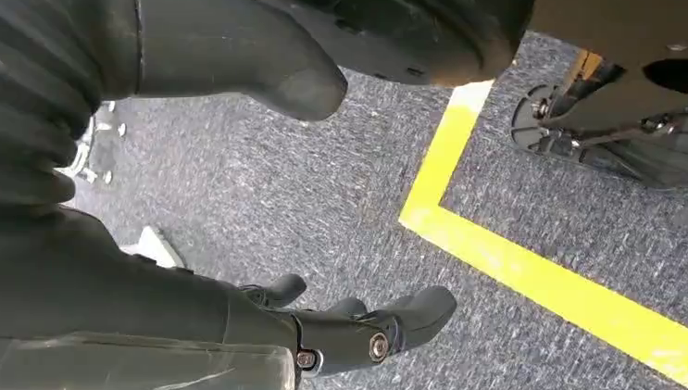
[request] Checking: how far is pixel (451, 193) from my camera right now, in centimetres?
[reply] From where the picture was taken, pixel (451, 193) is about 65.1 centimetres away.
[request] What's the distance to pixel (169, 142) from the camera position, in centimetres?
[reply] The distance between the lens and pixel (169, 142) is 132.1 centimetres.
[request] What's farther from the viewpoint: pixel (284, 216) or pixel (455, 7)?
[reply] For pixel (284, 216) versus pixel (455, 7), the deeper object is pixel (284, 216).
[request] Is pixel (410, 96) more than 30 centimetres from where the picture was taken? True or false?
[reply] true
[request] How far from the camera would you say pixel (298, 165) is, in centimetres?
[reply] In this image, the depth of pixel (298, 165) is roughly 90.4 centimetres.
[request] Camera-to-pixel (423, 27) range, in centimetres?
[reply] The distance between the lens and pixel (423, 27) is 9.8 centimetres.
